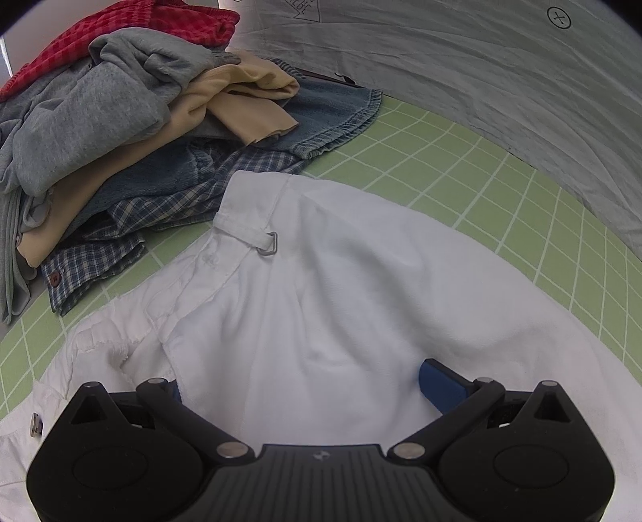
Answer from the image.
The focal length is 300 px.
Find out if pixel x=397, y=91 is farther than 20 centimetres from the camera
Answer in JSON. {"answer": true}
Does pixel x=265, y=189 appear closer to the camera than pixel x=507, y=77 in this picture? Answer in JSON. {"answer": true}
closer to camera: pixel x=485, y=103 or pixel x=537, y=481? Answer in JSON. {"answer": "pixel x=537, y=481"}
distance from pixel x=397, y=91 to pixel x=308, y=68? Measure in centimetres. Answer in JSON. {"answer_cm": 17.5}
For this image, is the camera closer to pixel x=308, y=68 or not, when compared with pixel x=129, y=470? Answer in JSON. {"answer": false}
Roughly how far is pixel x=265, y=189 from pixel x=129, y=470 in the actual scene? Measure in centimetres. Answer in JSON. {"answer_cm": 17.0}
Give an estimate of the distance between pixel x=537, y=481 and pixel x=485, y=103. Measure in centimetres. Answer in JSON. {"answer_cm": 41.2}
